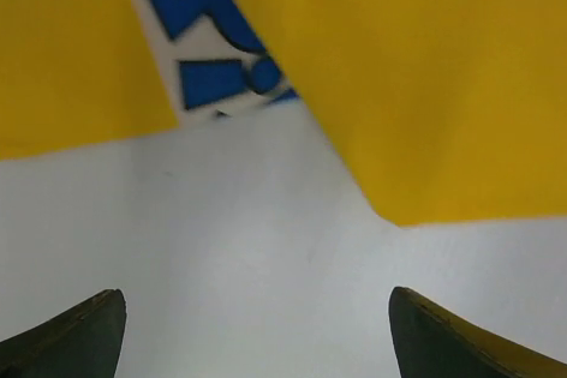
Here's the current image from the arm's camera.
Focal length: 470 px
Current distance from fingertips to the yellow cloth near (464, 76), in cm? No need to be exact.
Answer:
15
